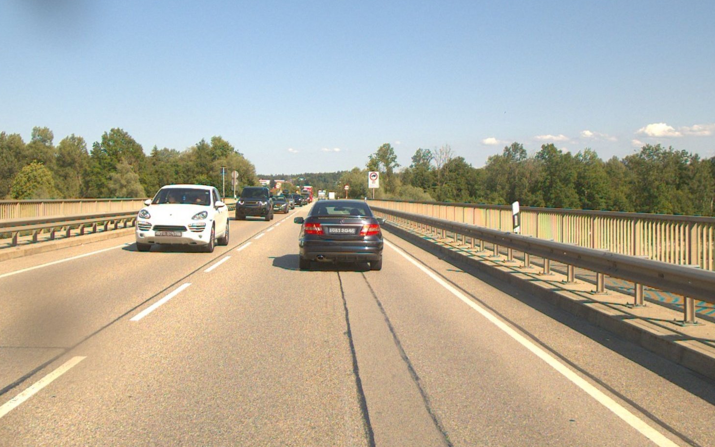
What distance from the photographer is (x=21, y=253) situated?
17.3 m

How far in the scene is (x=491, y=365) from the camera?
699cm

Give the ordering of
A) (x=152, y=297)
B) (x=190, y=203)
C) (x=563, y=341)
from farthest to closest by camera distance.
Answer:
1. (x=190, y=203)
2. (x=152, y=297)
3. (x=563, y=341)

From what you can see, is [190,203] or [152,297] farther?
[190,203]

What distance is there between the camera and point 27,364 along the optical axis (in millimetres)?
6891

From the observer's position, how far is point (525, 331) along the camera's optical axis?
882cm

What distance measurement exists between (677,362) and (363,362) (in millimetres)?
2903

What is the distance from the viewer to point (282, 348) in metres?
7.72

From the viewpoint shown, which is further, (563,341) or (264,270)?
(264,270)

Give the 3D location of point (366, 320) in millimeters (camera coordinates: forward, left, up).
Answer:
(9410, -103, -1096)

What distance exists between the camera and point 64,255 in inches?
697

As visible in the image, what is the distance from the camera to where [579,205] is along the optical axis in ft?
50.9

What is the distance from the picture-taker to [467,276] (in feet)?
48.4

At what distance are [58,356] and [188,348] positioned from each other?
3.88ft

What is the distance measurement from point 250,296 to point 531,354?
16.4ft

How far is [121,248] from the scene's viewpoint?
2016 centimetres

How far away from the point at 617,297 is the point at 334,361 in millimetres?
4903

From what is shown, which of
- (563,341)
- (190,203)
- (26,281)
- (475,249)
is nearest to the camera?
(563,341)

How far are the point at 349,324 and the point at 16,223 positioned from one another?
11.7 metres

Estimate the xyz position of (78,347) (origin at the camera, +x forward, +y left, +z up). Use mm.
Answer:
(7535, 2681, -1138)

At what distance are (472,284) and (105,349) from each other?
23.9 feet

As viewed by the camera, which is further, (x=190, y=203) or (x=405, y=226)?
(x=405, y=226)

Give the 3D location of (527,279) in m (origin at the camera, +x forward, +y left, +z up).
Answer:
(13.11, -2.79, -0.87)
